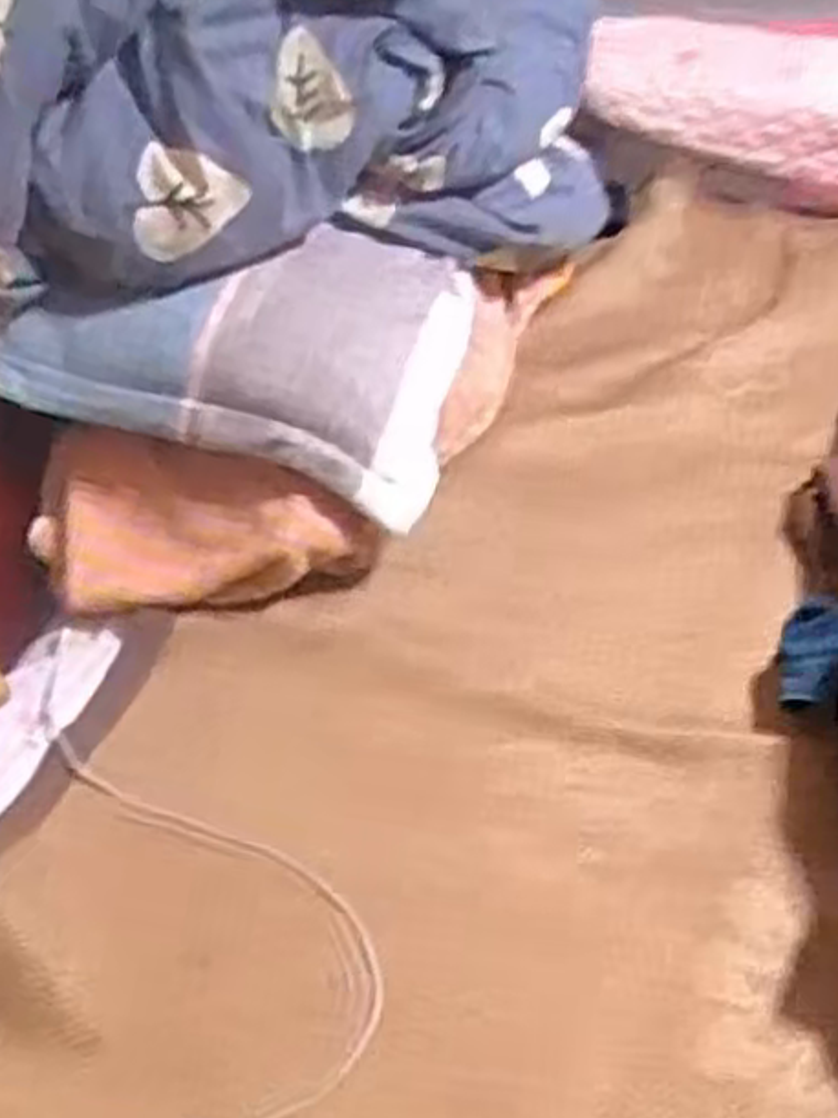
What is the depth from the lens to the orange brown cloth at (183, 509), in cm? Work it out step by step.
Edges: (42, 482), (380, 553)
True span across the line of sight ~ 32.0 cm
Apparent span = sqrt((380 - 42)**2 + (553 - 482)**2) = 345 px
Focal length ~ 1310 px
Distance = focal length * true span / apparent span = 1310 * 32.0 / 345 = 121.5 cm
